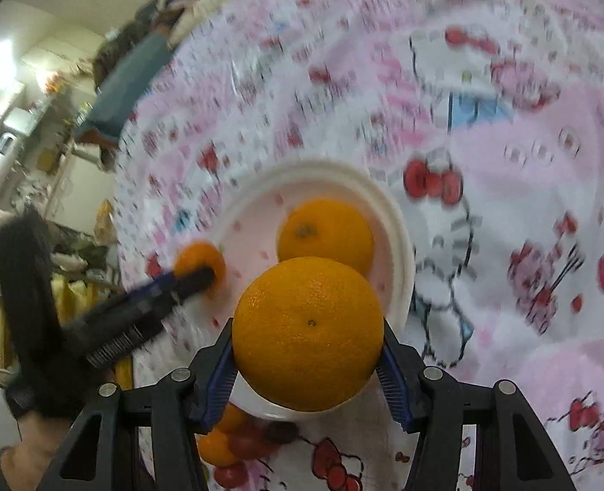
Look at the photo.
What is the direct line distance between the large orange at (308, 332) and the dark grape at (281, 431)? (Unit: centimeters) Reply in plain English.
Straight-line distance, the large orange at (308, 332) to the dark grape at (281, 431): 13.2cm.
How far does the camera sit from the point at (382, 133)? (Unit: centimeters) Reply in plain English.
The estimated depth of the point at (382, 133) from the camera is 18.6cm.
Checking: how far is the point at (340, 41) from my camera right now? (Unit: centimeters) Reply in plain English.
From the lens, the point at (340, 41) is about 22.7cm away.
distance the point at (465, 219) and the point at (203, 75)
(Unit: centimeters) Reply in plain English.
The vector from the point at (465, 219) to the point at (203, 75) has a length of 49.6cm.
Give me the range from the camera to the point at (203, 75). (Unit: centimeters) Reply in plain English.
The photo places the point at (203, 75) at a depth of 40.3cm.
